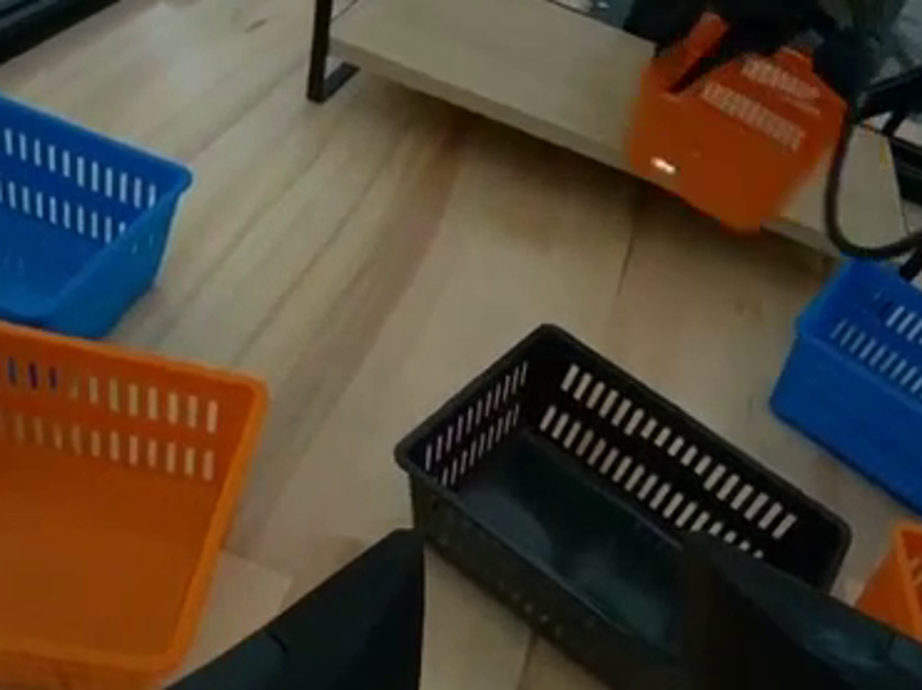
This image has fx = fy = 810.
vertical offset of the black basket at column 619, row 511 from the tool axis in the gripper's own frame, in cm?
down: 10.6 centimeters

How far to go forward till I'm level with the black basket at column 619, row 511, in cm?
24.1 centimeters

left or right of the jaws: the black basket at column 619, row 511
right

